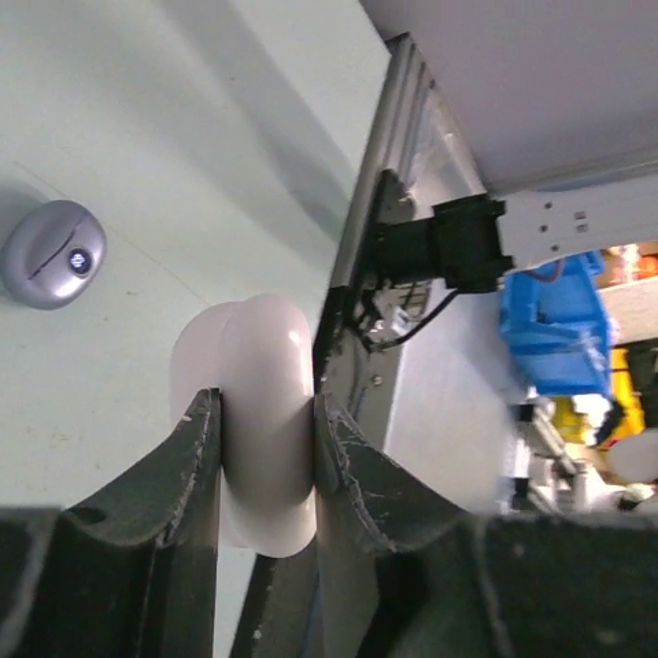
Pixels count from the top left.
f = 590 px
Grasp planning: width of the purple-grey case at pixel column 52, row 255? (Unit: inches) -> 1.8 in
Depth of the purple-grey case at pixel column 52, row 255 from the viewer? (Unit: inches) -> 12.2 in
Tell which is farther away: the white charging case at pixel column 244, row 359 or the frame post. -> the frame post
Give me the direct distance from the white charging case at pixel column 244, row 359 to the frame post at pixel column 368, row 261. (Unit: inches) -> 18.3 in
